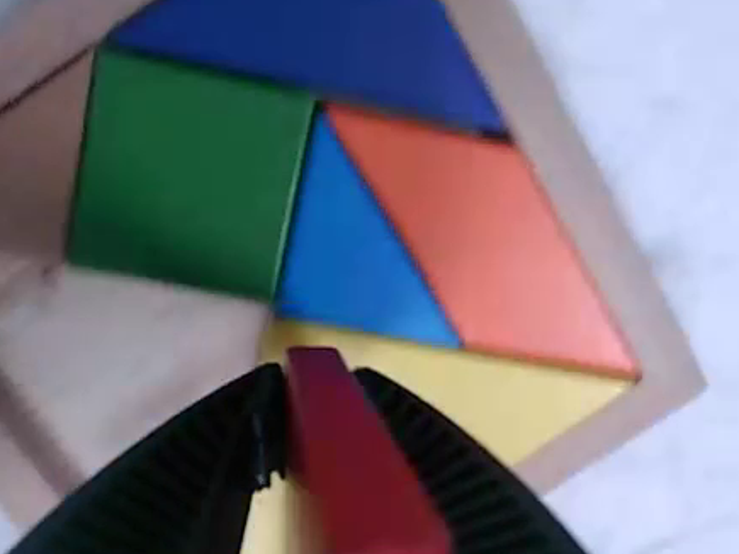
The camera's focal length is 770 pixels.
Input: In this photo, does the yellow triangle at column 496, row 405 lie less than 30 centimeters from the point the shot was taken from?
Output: yes
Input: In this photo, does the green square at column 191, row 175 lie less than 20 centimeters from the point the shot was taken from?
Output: yes
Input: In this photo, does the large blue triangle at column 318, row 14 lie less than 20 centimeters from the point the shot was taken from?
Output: yes
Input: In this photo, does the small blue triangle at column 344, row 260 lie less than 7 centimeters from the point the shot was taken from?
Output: no
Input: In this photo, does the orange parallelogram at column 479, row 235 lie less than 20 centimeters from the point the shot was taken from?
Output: yes
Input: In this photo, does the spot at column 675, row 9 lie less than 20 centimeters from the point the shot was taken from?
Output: yes
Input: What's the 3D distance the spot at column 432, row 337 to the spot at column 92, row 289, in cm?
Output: 6.7
